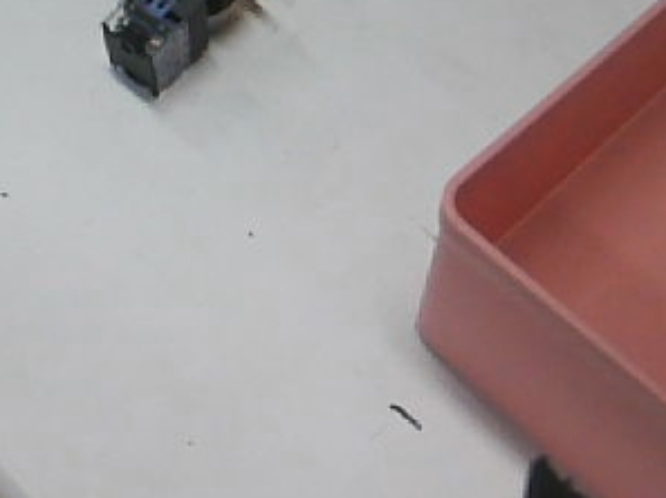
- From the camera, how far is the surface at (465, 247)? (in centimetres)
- 37.2 centimeters
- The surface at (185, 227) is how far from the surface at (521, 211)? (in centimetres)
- 14.2 centimeters
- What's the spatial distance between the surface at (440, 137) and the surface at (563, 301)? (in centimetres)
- 9.3 centimeters
